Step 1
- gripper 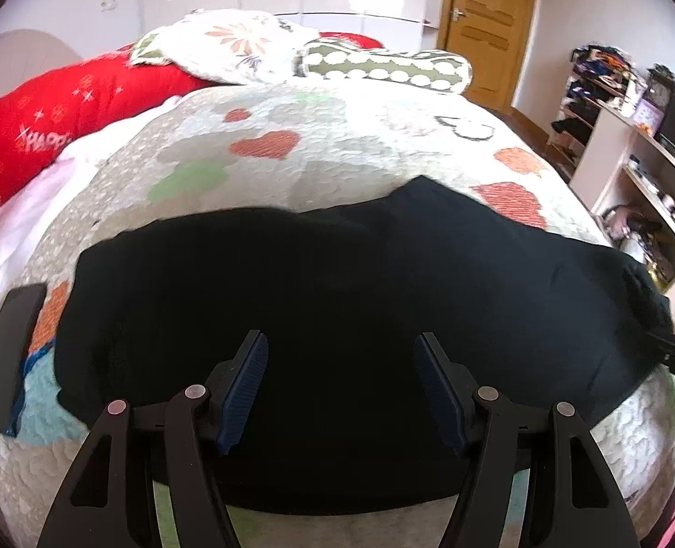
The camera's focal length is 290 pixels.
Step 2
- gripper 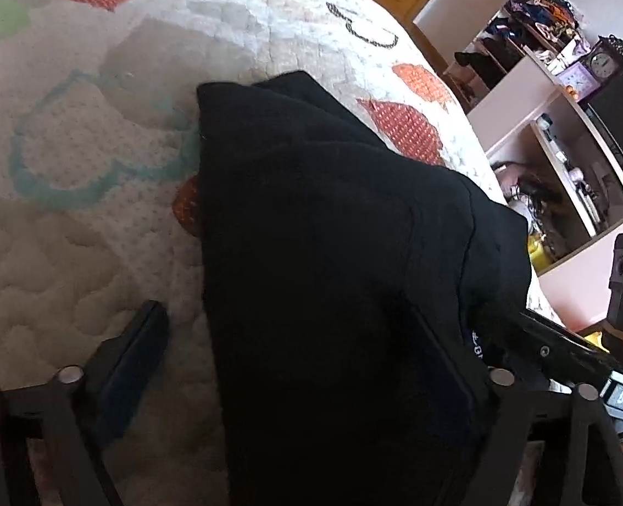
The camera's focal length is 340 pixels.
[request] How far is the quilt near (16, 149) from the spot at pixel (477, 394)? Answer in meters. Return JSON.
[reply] {"value_m": 0.188}
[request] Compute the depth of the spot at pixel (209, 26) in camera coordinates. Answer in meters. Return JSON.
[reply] {"value_m": 0.210}
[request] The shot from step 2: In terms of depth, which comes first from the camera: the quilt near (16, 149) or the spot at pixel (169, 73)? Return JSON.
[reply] {"value": "quilt near (16, 149)"}
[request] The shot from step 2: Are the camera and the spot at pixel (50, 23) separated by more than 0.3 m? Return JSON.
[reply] {"value": false}
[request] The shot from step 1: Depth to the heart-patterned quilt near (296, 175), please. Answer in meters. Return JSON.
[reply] {"value_m": 0.276}
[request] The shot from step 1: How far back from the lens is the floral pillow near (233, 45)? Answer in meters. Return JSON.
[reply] {"value_m": 0.465}
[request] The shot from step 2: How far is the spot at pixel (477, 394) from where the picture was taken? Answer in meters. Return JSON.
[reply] {"value_m": 0.069}
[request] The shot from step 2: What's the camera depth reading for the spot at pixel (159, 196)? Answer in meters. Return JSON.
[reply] {"value_m": 0.132}
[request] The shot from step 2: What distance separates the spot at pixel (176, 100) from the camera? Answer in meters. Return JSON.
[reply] {"value_m": 0.160}
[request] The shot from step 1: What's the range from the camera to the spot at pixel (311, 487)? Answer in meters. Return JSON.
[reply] {"value_m": 0.102}
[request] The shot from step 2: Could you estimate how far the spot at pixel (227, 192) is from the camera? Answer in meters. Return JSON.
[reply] {"value_m": 0.116}
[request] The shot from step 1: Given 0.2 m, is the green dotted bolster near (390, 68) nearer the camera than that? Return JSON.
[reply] {"value": false}
